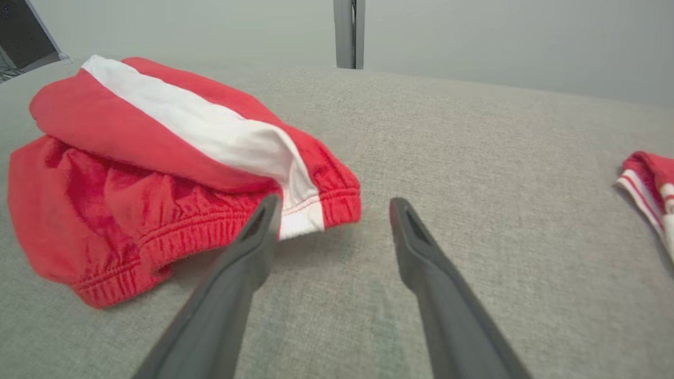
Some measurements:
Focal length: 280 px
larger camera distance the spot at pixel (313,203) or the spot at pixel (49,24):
the spot at pixel (49,24)
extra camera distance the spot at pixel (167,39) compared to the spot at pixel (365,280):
60.0 centimeters
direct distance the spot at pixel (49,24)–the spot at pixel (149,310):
121.8 centimeters
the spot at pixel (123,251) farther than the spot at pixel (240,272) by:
6.6 centimeters
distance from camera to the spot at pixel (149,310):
13.9 centimeters
